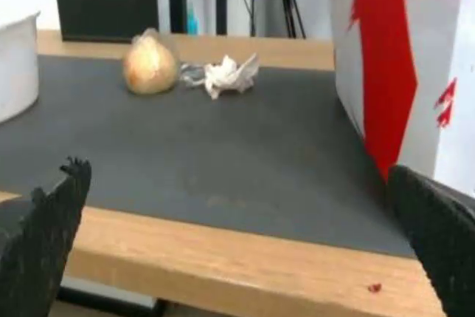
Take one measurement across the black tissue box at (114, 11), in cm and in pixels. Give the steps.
True span ≈ 22.9 cm
Edges: (58, 13), (157, 10)
Apparent span = √((157 − 58)² + (13 − 10)²) = 99 px
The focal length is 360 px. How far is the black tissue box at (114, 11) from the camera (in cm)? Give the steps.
Distance from the camera = focal length × true span ÷ apparent span = 360 × 22.9 ÷ 99 = 83.3 cm
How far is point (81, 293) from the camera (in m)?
1.334
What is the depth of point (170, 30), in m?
1.072
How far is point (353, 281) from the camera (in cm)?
25.3
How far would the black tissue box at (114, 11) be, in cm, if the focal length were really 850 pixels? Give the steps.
Distance from the camera = focal length × true span ÷ apparent span = 850 × 22.9 ÷ 99 = 196.6 cm
